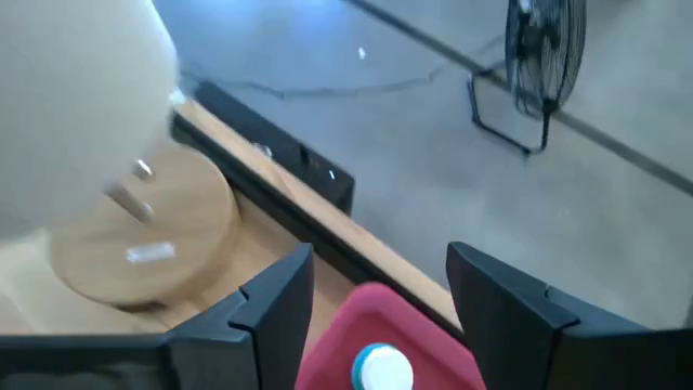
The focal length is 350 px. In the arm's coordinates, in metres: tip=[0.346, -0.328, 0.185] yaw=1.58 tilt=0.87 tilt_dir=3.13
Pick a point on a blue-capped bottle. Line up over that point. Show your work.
Blue-capped bottle: at (381, 367)
Where the gripper would land: (362, 336)
Offset right in the image ≈ 0.006 m
Offset up in the image ≈ -0.027 m
Image right, in the arm's axes = (cos(yaw), sin(yaw)) = (cos(1.58), sin(1.58)) = (-0.009, 1.000)
Image up, in the arm's axes = (-sin(yaw), cos(yaw)) = (-1.000, -0.009)
Move = offset right × image right + offset up × image up = 0.006 × (-0.009, 1.000) + (-0.027) × (-1.000, -0.009) = (0.027, 0.006) m
Target = tip + move = (0.346, -0.328) + (0.027, 0.006) = (0.373, -0.322) m
Length of the move = √(0.027² + 0.006²) = 0.028 m
Already lined up (within 0.02 m)? 0.028 ≥ 0.02, so no
